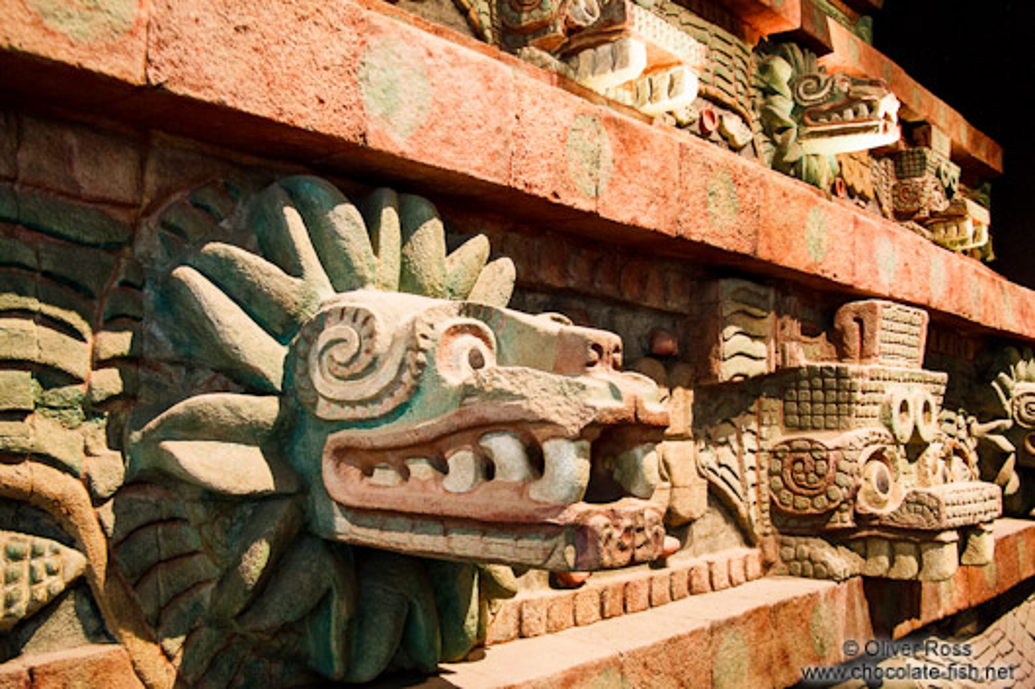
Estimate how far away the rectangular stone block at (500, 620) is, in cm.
298.6
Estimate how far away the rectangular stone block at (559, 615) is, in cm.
318.9
